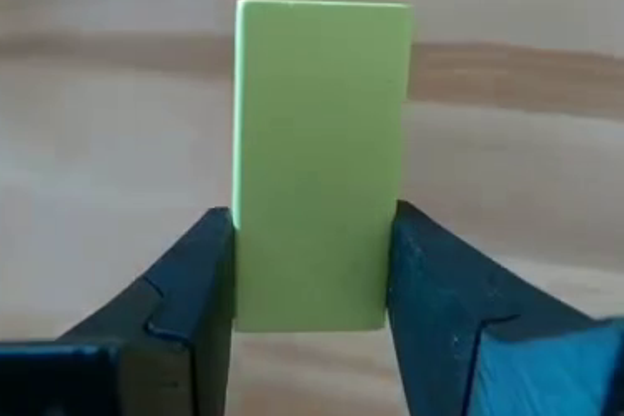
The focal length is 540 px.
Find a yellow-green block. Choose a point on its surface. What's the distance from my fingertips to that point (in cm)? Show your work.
Where the fingertips would meet: at (302, 228), depth ~ 10.9 cm
Yellow-green block: at (320, 70), depth ~ 8.9 cm
Forward = object depth - fingertip depth = 8.9 - 10.9 = -2.0 cm
Right of the fingertips ~ 0.1 cm
Down from the fingertips ~ -2.9 cm
Straight-line distance = sqrt(forward**2 + right**2 + down**2) = sqrt((-2.0)**2 + 0.1**2 + (-2.9)**2) = 3.5 cm
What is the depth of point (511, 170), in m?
0.16
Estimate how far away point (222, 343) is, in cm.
9.2
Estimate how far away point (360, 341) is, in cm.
17.7
